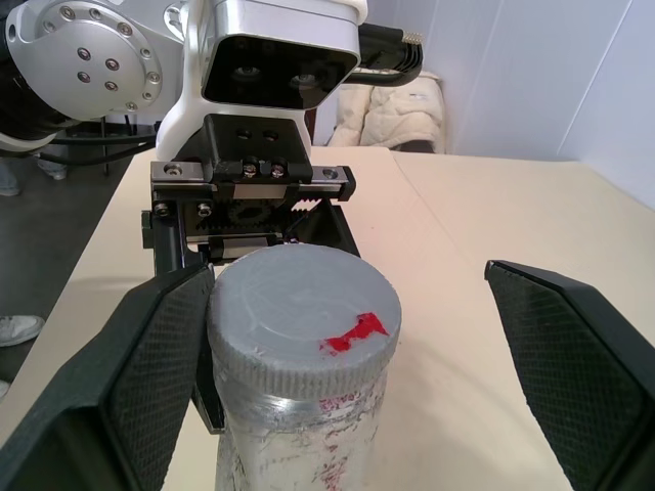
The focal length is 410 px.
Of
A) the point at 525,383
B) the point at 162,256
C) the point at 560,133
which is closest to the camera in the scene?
the point at 525,383

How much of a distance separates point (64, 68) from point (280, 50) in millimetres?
126

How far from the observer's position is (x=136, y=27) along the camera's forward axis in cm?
17.4

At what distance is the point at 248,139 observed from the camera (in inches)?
5.65

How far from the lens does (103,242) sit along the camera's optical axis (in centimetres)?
40.1

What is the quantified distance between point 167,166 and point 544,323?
0.12 metres

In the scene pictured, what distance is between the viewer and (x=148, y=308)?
0.07 metres

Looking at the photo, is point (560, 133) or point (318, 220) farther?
point (560, 133)

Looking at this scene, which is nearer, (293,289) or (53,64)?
(293,289)

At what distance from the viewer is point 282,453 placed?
9.1 centimetres

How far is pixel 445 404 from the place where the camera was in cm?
29.2

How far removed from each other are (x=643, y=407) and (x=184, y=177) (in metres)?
0.13

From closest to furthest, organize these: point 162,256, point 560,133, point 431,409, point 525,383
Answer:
point 525,383 < point 162,256 < point 431,409 < point 560,133

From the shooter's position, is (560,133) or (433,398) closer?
(433,398)

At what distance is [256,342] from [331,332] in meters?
0.02

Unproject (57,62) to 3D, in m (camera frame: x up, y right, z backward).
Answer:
(0.082, -0.116, -0.177)

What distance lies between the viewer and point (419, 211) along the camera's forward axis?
53.5 centimetres

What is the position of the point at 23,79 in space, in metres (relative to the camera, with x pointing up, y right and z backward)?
(0.078, -0.138, -0.186)

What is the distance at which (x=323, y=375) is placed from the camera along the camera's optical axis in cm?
7.9

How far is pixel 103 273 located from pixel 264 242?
0.857 ft

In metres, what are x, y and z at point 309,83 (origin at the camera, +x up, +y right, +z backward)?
(0.054, -0.003, -0.133)

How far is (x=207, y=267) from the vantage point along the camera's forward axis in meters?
0.09

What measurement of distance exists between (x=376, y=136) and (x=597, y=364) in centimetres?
90.7
